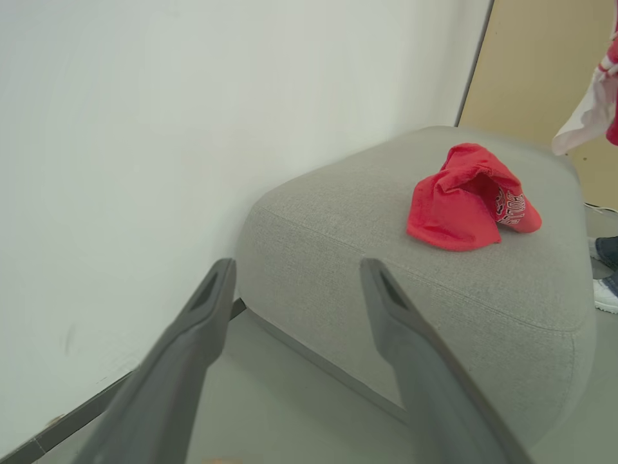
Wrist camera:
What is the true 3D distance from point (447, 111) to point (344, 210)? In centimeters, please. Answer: 139.7 cm
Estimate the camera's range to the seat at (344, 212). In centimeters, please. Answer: 52.0 cm
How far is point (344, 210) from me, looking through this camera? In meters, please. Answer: 0.526 m
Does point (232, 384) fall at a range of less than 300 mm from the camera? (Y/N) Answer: N
